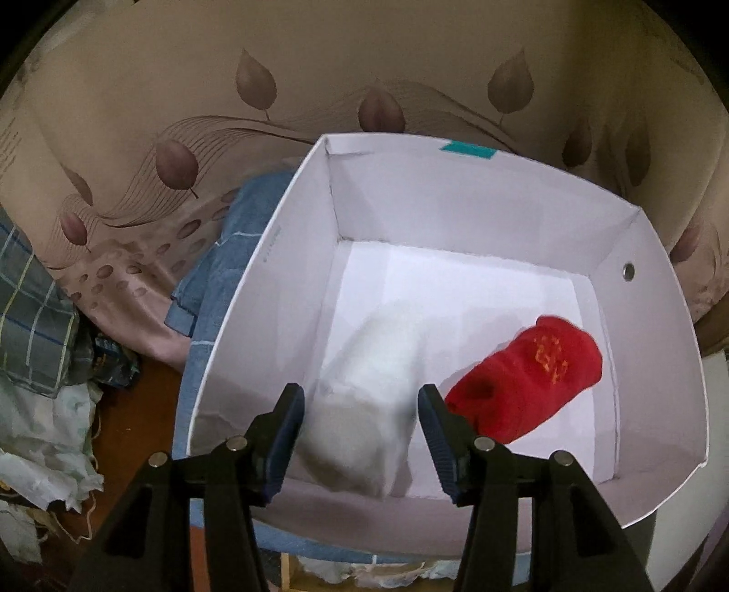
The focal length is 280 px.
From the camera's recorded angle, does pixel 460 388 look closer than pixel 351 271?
Yes

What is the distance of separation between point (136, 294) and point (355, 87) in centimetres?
52.8

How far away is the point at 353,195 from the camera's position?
21.7 cm

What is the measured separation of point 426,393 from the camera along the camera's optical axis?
106mm

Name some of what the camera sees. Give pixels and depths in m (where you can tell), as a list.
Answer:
- rolled red underwear (528,383): 0.145 m
- leaf-patterned cloth (318,82): 0.236 m
- rolled white underwear (374,401)
- white box (648,327)

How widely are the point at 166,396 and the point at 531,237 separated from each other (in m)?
0.932

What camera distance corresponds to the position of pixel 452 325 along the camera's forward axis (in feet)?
0.722

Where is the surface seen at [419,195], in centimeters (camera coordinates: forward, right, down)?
(20.7, 4.8, -9.5)

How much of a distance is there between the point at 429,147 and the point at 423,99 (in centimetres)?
15.3

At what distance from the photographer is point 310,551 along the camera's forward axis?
0.137m

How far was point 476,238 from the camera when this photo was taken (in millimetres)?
234

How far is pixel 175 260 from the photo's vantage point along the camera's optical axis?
15.39 inches

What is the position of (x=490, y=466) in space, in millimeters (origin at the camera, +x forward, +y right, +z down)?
(62, 35, 42)

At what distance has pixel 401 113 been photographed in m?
0.274

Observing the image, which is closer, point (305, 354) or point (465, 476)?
point (465, 476)

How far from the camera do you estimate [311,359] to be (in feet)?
0.678

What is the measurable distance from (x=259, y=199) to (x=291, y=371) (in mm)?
231
